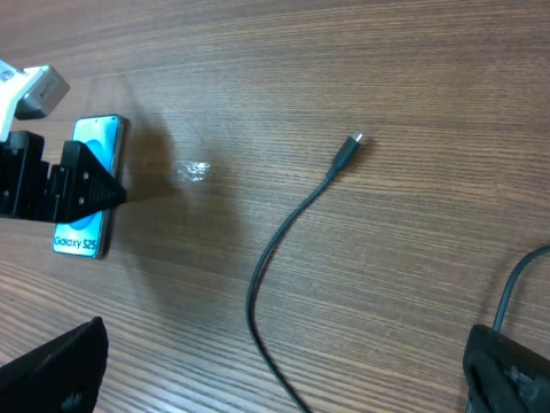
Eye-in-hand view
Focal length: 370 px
From the end effector fingertips to the phone seen at <79, 235> it is 0.34 m.
